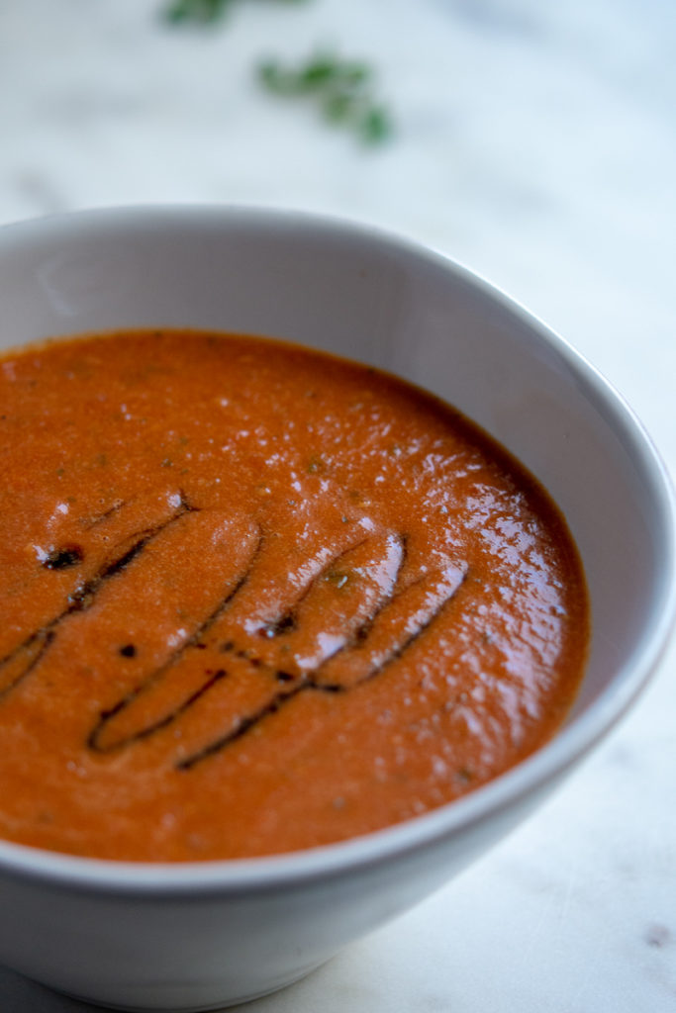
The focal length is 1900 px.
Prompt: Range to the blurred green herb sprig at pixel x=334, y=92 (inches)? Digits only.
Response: 20.5

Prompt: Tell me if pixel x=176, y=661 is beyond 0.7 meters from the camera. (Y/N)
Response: N

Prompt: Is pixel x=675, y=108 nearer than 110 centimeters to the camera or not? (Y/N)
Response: Y

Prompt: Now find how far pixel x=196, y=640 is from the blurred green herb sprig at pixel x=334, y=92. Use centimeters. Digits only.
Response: 22.9

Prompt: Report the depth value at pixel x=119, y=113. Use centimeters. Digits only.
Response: 50.8

